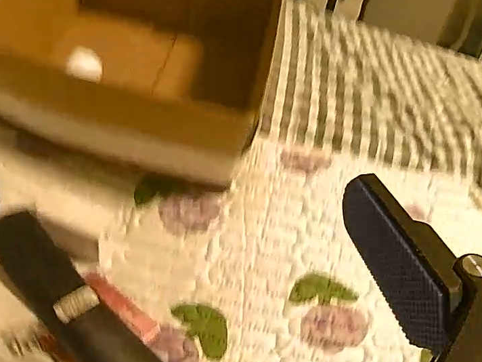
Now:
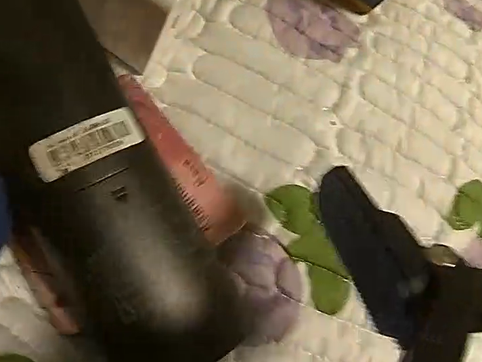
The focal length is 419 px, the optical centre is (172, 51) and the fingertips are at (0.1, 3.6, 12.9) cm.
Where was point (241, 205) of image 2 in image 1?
[158, 318]
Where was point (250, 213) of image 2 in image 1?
[164, 321]
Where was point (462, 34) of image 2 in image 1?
[299, 181]
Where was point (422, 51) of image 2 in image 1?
[264, 205]
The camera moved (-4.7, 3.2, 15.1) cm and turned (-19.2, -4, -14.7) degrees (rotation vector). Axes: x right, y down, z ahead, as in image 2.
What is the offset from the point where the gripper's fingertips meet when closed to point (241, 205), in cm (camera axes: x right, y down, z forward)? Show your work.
Same point in image 1: (158, 318)
Lens distortion: too large to triangulate
Depth by eye ≈ 13.0 cm
Right of the camera ≈ 2.3 cm
Down from the camera ≈ 5.0 cm
Offset = (right, down, depth) − fingertips = (2.3, 5.0, 13.0) − (0.1, 3.6, 12.9) = (2.2, 1.4, 0.1) cm
Would the fingertips close on that exact spot? maybe
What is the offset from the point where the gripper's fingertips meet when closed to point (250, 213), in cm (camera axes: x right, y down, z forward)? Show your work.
Same point in image 1: (164, 321)
Lens distortion: too large to triangulate
Depth by eye ≈ 12.8 cm
Right of the camera ≈ 2.6 cm
Down from the camera ≈ 5.3 cm
Offset = (right, down, depth) − fingertips = (2.6, 5.3, 12.8) − (0.1, 3.6, 12.9) = (2.5, 1.7, -0.1) cm
Would the fingertips close on that exact spot? maybe
